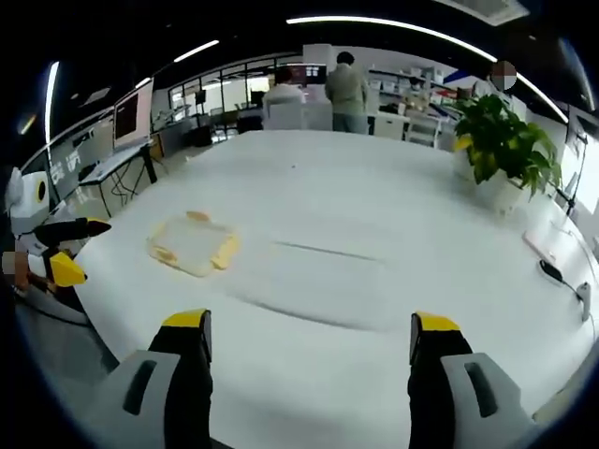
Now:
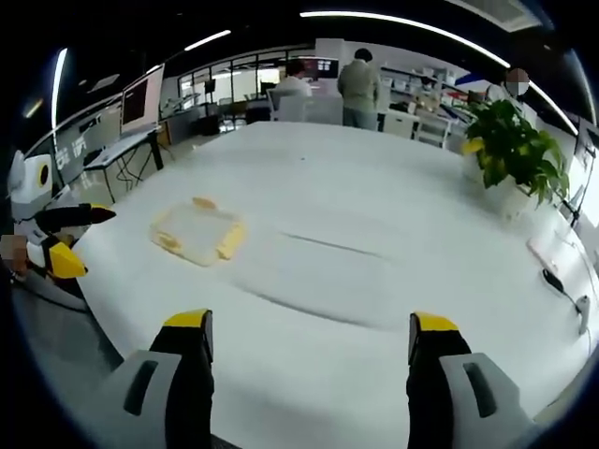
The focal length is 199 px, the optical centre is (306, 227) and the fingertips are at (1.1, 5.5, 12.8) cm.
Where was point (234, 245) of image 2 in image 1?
[229, 256]
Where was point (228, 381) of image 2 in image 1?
[229, 386]
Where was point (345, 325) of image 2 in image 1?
[345, 330]
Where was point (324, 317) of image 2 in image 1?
[323, 323]
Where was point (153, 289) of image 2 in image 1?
[151, 301]
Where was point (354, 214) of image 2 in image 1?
[346, 219]
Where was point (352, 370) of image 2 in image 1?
[351, 374]
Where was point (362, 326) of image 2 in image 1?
[362, 330]
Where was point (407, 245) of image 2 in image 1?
[400, 247]
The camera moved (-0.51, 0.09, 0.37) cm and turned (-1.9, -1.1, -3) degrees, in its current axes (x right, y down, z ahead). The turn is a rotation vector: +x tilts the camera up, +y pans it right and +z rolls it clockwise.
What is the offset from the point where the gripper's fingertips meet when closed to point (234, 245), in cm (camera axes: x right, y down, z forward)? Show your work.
Same point in image 1: (229, 256)
Lens distortion: small
Without the rotation = (229, 256) rotated by (1.9, 1.1, 3) degrees = (232, 245)
Disparity in x = 232 - 234 = -2 px, too small to triangulate
Estimated depth ≈ 28.0 cm
Right of the camera ≈ -10.6 cm
Down from the camera ≈ 2.7 cm
Offset = (right, down, depth) - fingertips = (-10.6, 2.7, 28.0) - (1.1, 5.5, 12.8) = (-11.7, -2.8, 15.2) cm
Between the fingers? no
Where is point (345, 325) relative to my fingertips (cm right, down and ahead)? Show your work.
Same point in image 1: (345, 330)
Lens distortion: too large to triangulate
Estimated depth ≈ 19.2 cm
Right of the camera ≈ 4.2 cm
Down from the camera ≈ 10.6 cm
Offset = (right, down, depth) - fingertips = (4.2, 10.6, 19.2) - (1.1, 5.5, 12.8) = (3.1, 5.1, 6.4) cm
Between the fingers? no
